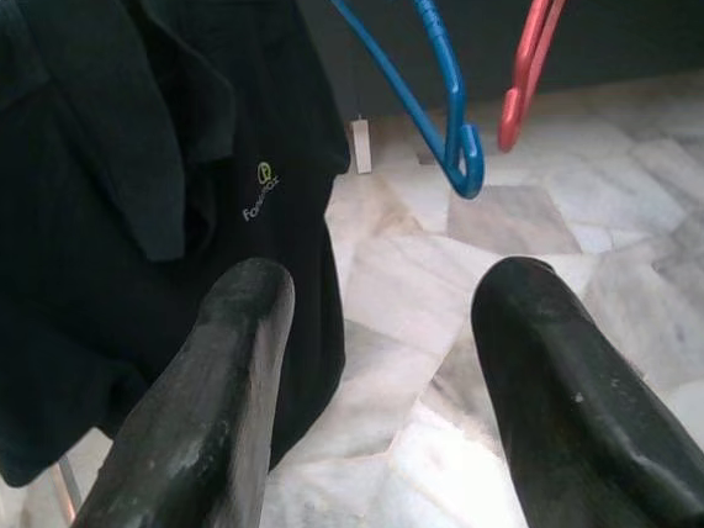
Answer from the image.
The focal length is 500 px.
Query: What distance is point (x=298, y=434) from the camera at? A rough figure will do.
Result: ~30 in
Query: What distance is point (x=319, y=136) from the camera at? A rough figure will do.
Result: ~19 in
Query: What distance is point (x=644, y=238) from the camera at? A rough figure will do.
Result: ~40 in
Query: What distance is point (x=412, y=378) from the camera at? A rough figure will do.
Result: ~33 in
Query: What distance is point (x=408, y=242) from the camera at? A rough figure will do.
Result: ~42 in
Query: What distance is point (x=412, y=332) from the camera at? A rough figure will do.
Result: ~36 in
